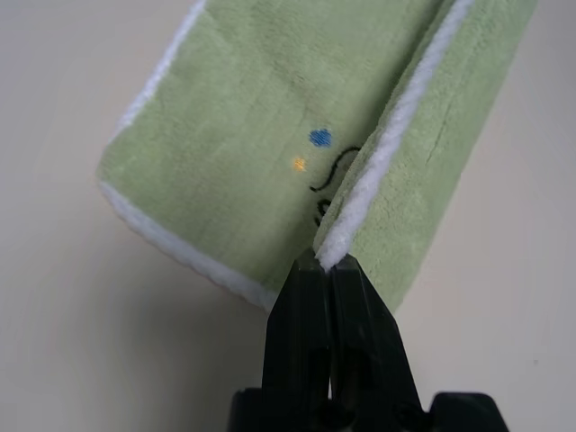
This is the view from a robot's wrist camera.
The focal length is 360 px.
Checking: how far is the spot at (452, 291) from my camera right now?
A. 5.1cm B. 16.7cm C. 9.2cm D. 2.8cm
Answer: B.
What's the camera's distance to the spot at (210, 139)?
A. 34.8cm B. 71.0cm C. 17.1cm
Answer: C.
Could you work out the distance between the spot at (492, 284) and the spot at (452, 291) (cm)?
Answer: 2.1cm
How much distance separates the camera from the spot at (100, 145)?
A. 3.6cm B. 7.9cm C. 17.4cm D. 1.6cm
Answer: C.
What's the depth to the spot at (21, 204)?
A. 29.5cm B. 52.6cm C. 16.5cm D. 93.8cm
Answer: C.
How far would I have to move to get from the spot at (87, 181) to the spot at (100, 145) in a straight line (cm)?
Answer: 1.9cm
